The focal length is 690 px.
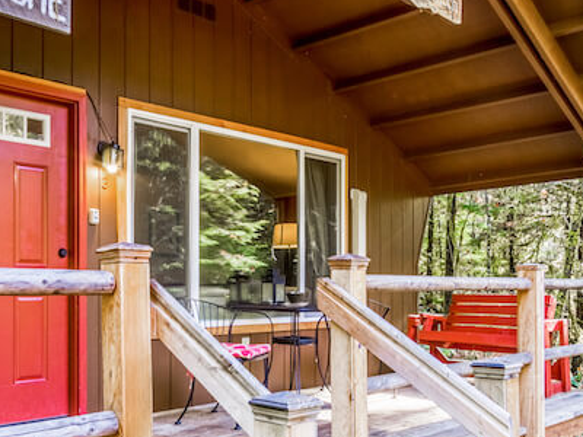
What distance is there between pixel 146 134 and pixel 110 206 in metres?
0.57

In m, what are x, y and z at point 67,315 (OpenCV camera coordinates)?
(-1.25, 0.54, 3.84)

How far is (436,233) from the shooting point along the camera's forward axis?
32.6 feet

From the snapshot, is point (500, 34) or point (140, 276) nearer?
point (140, 276)

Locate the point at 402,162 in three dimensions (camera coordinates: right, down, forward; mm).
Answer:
(1049, -535, 6640)

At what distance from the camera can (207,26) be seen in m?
4.80

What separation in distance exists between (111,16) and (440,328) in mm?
3729

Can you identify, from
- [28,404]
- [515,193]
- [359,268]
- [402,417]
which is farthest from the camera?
[515,193]

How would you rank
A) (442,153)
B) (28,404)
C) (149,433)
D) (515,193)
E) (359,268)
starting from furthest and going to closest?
(515,193) → (442,153) → (28,404) → (359,268) → (149,433)

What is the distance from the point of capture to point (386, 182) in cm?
641

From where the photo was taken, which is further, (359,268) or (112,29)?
(112,29)

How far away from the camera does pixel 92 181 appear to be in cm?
396

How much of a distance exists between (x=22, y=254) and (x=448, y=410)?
233cm

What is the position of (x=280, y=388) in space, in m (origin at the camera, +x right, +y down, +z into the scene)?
(-0.09, 1.29, 5.35)

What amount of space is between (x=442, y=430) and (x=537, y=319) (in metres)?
0.80

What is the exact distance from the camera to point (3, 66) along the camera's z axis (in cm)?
359

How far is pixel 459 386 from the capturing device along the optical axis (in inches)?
100

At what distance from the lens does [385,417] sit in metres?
4.35

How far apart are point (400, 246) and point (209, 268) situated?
244 centimetres

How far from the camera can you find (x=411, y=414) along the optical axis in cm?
445

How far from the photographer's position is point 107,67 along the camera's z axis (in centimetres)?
412

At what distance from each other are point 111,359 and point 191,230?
265 centimetres

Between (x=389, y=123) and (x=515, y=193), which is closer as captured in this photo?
(x=389, y=123)
